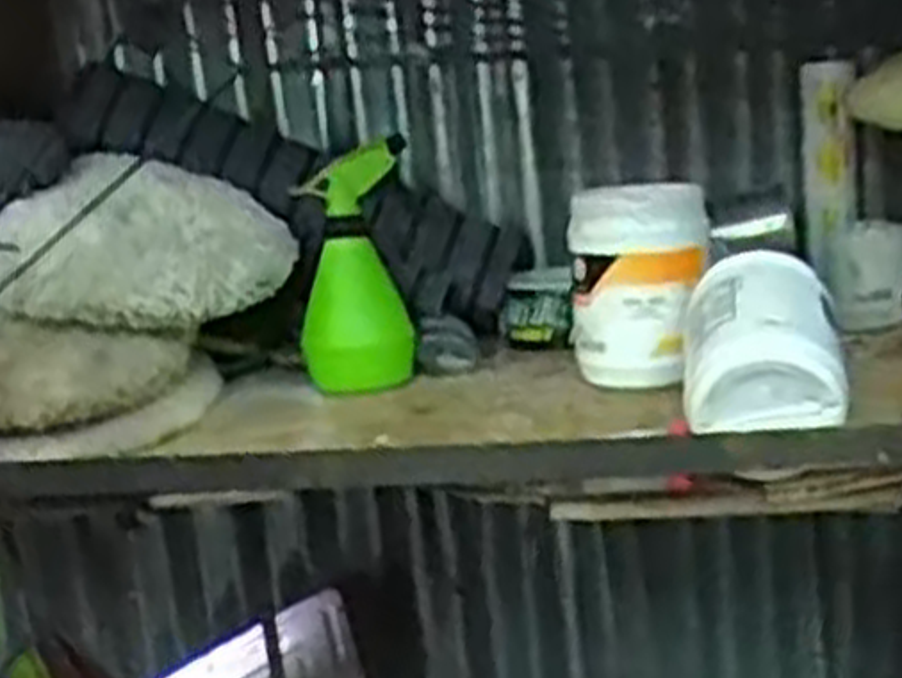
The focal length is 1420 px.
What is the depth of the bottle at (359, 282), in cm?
108.8
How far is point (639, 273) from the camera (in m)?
0.951
